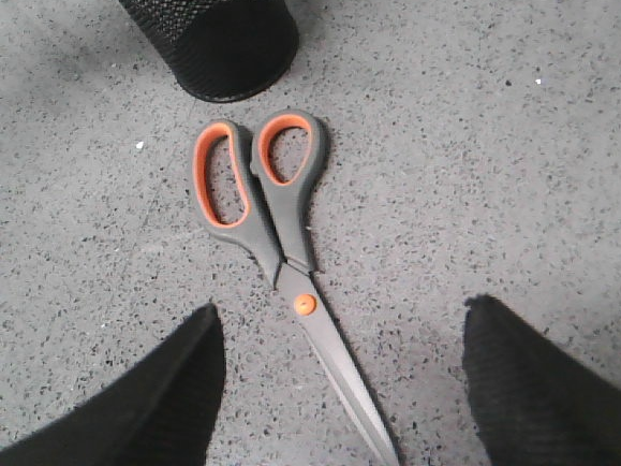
1. Should the end effector go left or right so it's aligned with the scissors?
left
2. How far to go forward till I'm level with the scissors in centimetres? Digits only.
14.5
